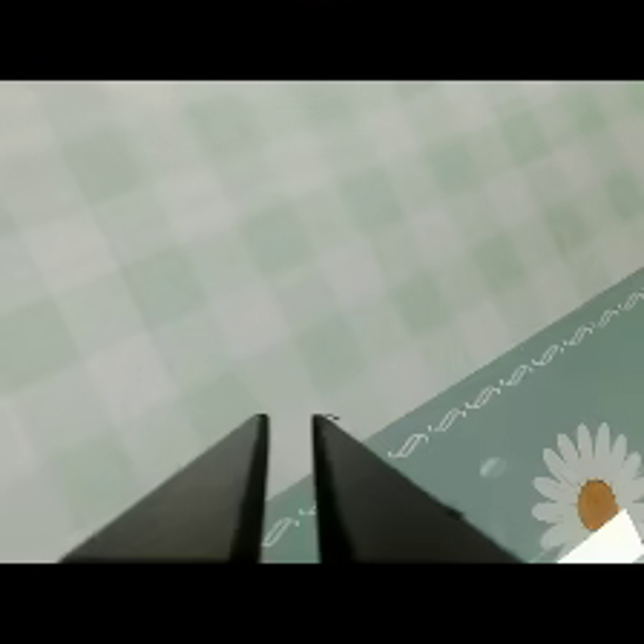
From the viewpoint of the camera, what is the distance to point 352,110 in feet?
1.542

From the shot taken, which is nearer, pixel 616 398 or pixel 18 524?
pixel 18 524

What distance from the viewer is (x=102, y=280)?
379mm

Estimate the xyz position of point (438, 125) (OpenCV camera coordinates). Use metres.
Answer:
(0.101, -0.151, 0.500)

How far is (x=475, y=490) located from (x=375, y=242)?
0.581 ft

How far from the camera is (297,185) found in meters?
0.442

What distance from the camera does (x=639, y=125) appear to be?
1.952 feet

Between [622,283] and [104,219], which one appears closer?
[104,219]

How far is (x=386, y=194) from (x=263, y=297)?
121 mm

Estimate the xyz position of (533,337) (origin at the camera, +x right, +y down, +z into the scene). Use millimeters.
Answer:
(170, 4, 503)

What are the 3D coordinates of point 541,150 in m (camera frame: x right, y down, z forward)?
(0.190, -0.142, 0.540)

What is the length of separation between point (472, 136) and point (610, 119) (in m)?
0.154

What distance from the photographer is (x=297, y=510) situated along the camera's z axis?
0.402 meters

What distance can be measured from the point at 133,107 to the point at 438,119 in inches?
8.73

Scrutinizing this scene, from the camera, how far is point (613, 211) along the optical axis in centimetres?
56.3

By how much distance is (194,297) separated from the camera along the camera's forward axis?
399mm

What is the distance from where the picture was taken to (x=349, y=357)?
0.435 meters

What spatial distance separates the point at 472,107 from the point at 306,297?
0.212 meters

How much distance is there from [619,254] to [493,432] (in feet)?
0.658

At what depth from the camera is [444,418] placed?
457mm
